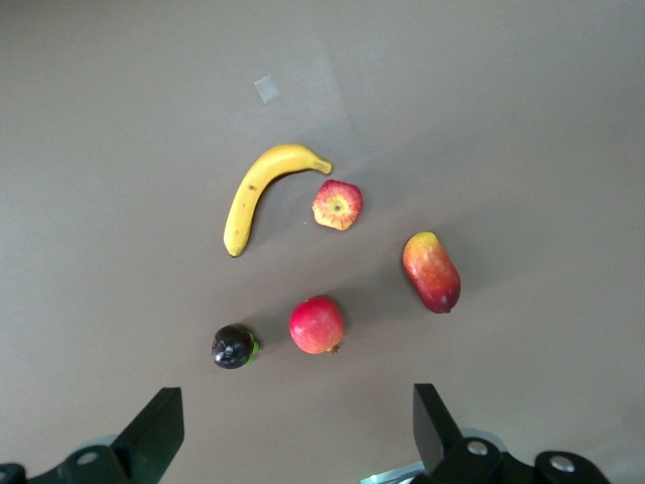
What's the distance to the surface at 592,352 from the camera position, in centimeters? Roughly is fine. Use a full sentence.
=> Seen from the camera, the surface at 592,352 lies at a depth of 61 centimeters.
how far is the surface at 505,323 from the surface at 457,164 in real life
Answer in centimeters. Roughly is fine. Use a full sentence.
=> The direct distance between the surface at 457,164 and the surface at 505,323 works out to 26 centimeters.
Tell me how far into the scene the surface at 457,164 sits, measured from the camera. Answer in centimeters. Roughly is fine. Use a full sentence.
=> Looking through the camera, the surface at 457,164 is about 55 centimeters away.
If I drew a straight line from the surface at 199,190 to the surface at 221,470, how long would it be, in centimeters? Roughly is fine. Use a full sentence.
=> The Euclidean distance from the surface at 199,190 to the surface at 221,470 measures 47 centimeters.
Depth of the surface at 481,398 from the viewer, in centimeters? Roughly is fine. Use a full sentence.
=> From the viewpoint of this photo, the surface at 481,398 is 63 centimeters away.
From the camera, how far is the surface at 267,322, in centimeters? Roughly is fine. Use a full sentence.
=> In this image, the depth of the surface at 267,322 is roughly 60 centimeters.
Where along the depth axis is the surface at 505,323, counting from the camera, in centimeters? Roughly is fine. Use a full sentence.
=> From the viewpoint of this photo, the surface at 505,323 is 60 centimeters away.
